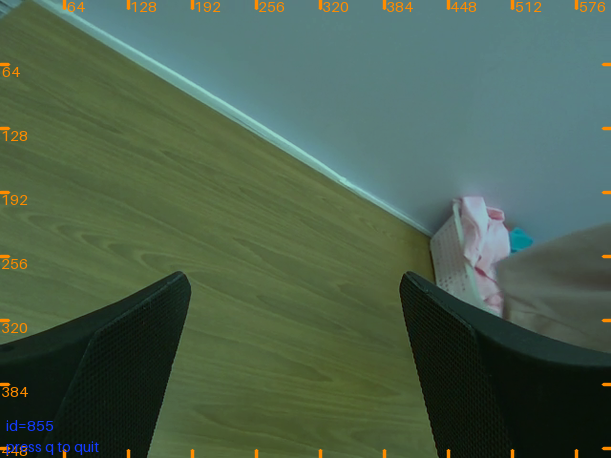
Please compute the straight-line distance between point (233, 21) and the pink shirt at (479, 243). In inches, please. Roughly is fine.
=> 22 inches.
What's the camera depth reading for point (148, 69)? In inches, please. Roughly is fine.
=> 23 inches.
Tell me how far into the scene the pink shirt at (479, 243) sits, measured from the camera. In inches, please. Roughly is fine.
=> 27 inches.
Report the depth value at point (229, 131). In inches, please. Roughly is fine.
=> 25 inches.
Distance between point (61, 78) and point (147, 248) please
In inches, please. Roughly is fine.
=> 10 inches.
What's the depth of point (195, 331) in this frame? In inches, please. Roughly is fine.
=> 16 inches.
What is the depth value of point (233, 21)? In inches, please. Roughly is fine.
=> 22 inches.
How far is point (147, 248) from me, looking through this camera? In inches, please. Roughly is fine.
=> 17 inches.
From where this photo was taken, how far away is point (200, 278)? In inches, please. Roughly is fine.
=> 18 inches.
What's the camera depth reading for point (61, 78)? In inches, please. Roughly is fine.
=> 19 inches.
